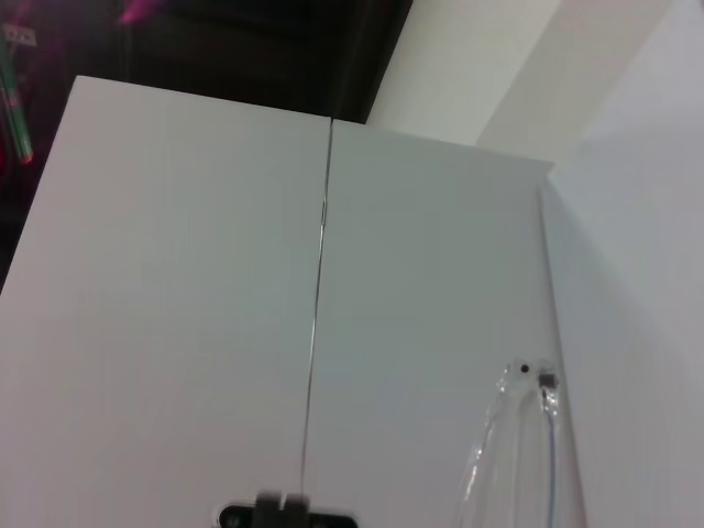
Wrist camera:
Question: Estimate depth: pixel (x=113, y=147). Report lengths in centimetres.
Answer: 94.0 centimetres

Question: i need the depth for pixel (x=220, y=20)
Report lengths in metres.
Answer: 3.058 metres

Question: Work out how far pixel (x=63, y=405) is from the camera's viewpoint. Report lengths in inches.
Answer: 30.3 inches

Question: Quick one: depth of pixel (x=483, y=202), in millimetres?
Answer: 1061 millimetres

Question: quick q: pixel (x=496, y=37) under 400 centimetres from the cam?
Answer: Yes

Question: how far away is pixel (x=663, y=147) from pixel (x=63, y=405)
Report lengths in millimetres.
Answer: 763 millimetres

